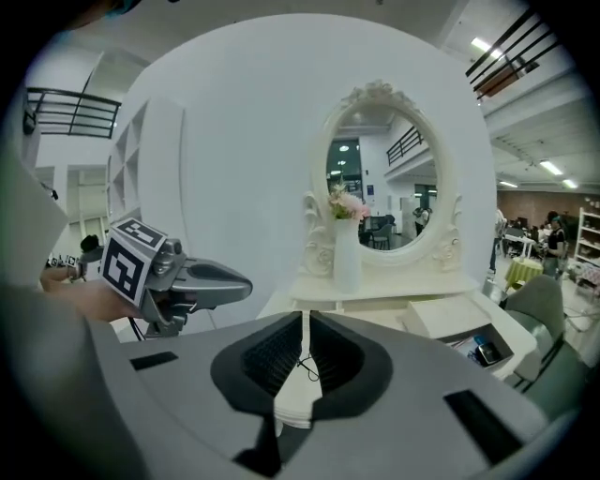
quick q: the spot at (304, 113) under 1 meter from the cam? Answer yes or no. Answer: Yes.
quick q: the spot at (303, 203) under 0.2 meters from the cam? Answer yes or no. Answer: No.
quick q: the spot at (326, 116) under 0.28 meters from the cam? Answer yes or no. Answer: No.
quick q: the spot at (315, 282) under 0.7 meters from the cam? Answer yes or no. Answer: Yes.
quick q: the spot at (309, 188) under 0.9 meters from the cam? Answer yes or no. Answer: Yes.
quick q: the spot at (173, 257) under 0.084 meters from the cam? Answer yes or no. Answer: No.
